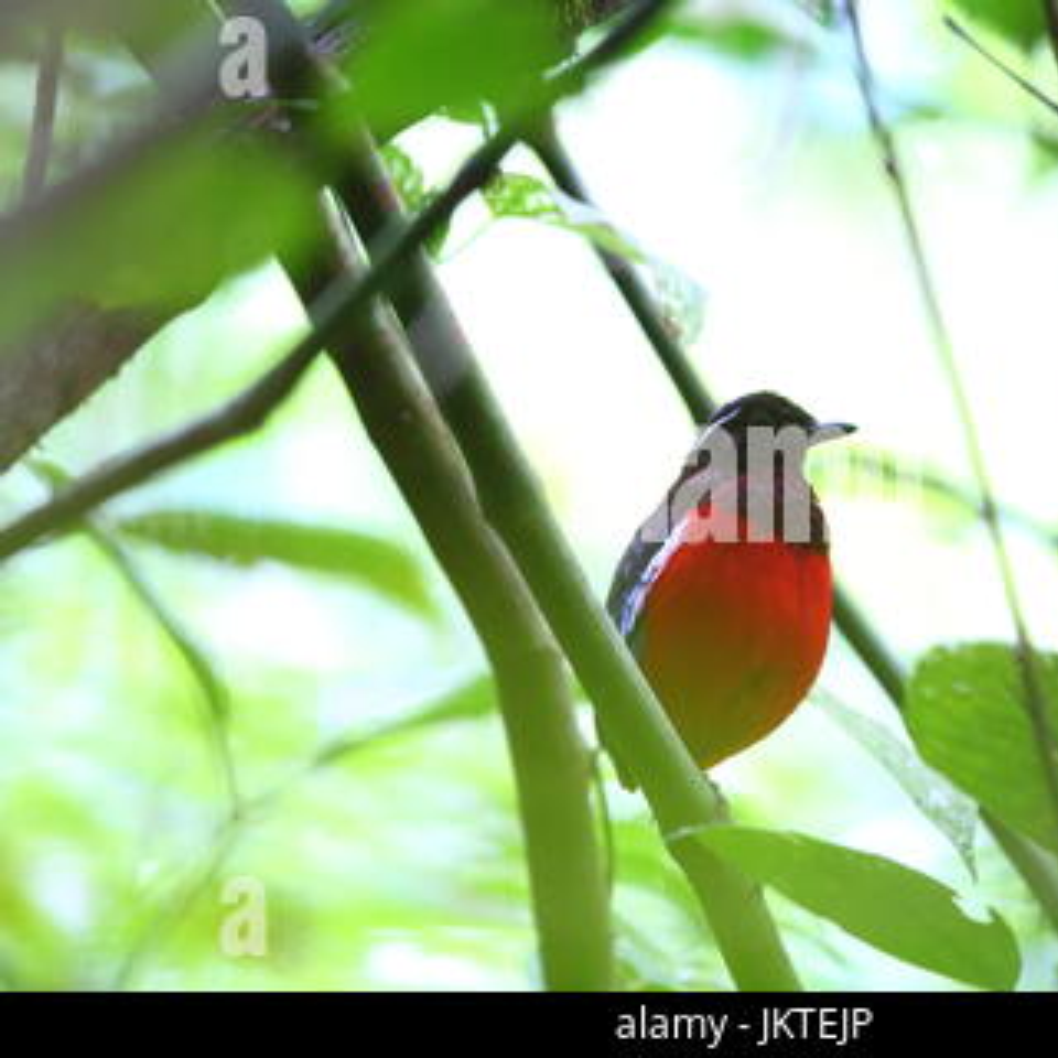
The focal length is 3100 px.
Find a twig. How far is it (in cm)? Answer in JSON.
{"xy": [841, 606], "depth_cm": 145.2}
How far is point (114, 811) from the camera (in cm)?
154.3
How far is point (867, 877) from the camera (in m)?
1.04
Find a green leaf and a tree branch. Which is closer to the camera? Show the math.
Green leaf: pixel (874, 900), depth ~ 104.4 cm
Tree branch: pixel (494, 626), depth ~ 122.2 cm
Compare the depths: 104.4 < 122.2
Answer: green leaf
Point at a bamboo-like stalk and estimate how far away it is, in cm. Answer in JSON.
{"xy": [583, 619], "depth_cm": 109.3}
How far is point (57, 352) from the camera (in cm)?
120.1
